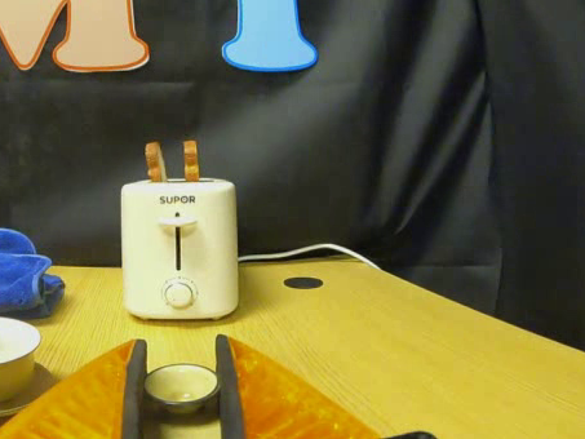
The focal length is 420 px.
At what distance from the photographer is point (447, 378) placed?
11.86 inches

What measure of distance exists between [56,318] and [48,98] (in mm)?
401

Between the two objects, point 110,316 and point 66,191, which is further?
point 66,191

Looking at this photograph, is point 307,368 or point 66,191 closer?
point 307,368

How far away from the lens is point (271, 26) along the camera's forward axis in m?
0.64

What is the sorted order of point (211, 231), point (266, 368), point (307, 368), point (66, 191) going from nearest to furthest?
1. point (266, 368)
2. point (307, 368)
3. point (211, 231)
4. point (66, 191)

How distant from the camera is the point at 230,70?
2.110 ft

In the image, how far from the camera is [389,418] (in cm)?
25.2

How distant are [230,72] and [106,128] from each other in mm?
233

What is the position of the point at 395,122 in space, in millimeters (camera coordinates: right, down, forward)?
(191, -188, 709)

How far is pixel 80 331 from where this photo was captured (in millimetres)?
384

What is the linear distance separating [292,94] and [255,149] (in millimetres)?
125

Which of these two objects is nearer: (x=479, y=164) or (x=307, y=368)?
(x=307, y=368)

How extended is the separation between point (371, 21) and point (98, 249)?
0.67 meters

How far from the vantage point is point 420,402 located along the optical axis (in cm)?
27.1

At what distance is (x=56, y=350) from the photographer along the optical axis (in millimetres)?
328

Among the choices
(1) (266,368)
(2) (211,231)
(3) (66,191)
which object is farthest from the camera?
(3) (66,191)

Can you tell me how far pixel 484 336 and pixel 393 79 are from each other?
1.690ft

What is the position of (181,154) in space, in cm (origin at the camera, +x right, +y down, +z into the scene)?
(-17.9, -12.0, 64.7)

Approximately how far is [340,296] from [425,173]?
316 mm

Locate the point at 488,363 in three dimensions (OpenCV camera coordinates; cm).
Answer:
(17.9, 14.4, 31.8)

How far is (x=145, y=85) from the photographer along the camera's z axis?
603mm

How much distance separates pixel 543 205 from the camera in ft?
1.97
